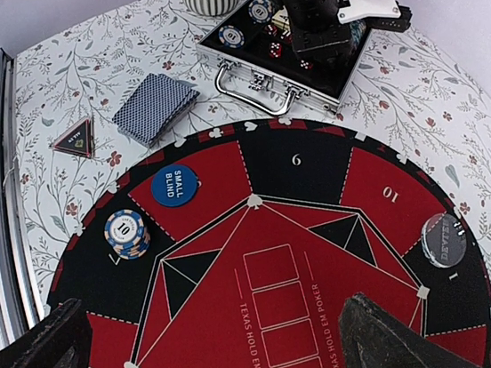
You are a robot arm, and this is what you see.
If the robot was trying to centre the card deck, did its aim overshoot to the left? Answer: No
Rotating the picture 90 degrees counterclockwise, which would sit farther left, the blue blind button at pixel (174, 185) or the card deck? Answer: The card deck
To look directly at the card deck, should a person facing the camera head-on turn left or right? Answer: Right
